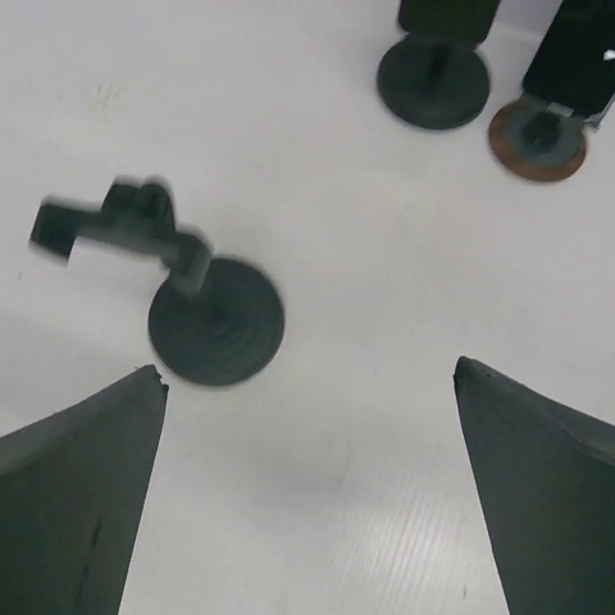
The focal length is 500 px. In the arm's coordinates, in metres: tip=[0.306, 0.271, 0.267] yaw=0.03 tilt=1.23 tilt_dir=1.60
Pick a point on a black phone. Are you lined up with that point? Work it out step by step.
Black phone: pixel (596, 41)
Spot straight below the gripper: (314, 448)
Gap right in the image ≈ 0.215 m
Gap up in the image ≈ 0.290 m
Image right, in the arm's axes = (cos(yaw), sin(yaw)) = (cos(0.03), sin(0.03)) = (1.000, 0.030)
Image up, in the arm's axes = (-sin(yaw), cos(yaw)) = (-0.030, 1.000)
Move = gap right * image right + gap up * image up = 0.215 * (1.000, 0.030) + 0.290 * (-0.030, 1.000) = (0.206, 0.296) m
New position = tip + move = (0.306, 0.271) + (0.206, 0.296) = (0.512, 0.567) m
Distance to move = sqrt(0.206^2 + 0.296^2) = 0.361 m
Lined up (within 0.02 m)? 0.361 >= 0.02, so no
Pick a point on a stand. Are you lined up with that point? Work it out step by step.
Stand: pixel (433, 83)
Spot straight below the gripper: (314, 448)
Gap right in the image ≈ 0.114 m
Gap up in the image ≈ 0.337 m
Image right, in the arm's axes = (cos(yaw), sin(yaw)) = (cos(0.03), sin(0.03)) = (1.000, 0.030)
Image up, in the arm's axes = (-sin(yaw), cos(yaw)) = (-0.030, 1.000)
Move = gap right * image right + gap up * image up = 0.114 * (1.000, 0.030) + 0.337 * (-0.030, 1.000) = (0.104, 0.340) m
New position = tip + move = (0.306, 0.271) + (0.104, 0.340) = (0.410, 0.611) m
Distance to move = sqrt(0.104^2 + 0.340^2) = 0.356 m
Lined up (within 0.02 m)? 0.356 >= 0.02, so no
